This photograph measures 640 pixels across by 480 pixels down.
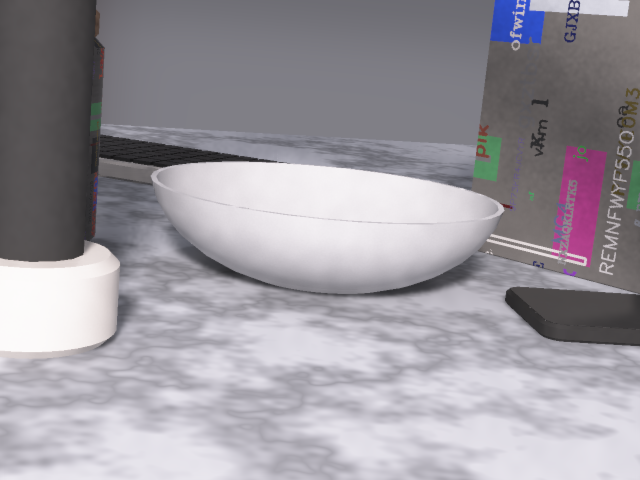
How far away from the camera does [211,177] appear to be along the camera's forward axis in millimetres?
617

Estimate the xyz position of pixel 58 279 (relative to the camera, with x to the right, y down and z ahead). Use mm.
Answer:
(-97, 15, 384)

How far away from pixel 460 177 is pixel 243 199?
455mm

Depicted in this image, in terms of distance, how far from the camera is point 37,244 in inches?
15.43

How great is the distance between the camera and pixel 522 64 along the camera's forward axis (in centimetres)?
63.9

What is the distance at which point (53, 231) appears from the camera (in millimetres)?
393

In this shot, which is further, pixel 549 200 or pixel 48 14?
pixel 549 200

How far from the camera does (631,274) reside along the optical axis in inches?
23.51

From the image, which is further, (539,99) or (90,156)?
(539,99)

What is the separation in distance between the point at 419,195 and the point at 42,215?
0.291 meters

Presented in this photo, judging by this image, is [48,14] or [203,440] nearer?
[203,440]

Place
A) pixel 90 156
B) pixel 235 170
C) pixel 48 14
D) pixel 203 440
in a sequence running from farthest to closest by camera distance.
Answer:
pixel 235 170 > pixel 90 156 > pixel 48 14 > pixel 203 440

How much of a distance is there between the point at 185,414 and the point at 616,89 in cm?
35.8

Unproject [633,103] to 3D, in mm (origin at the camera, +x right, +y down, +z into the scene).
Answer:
(178, -77, 588)

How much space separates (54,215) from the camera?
39.2 centimetres

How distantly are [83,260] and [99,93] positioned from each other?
0.183 meters

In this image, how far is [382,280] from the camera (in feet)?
1.650

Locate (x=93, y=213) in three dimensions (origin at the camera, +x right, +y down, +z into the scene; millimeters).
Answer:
(-125, -15, 574)

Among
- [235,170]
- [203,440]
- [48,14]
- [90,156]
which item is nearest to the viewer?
[203,440]

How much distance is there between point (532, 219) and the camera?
64.2 cm

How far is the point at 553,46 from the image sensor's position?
0.623 m

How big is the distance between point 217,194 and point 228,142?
1.781 feet

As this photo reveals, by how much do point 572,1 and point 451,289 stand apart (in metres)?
0.191
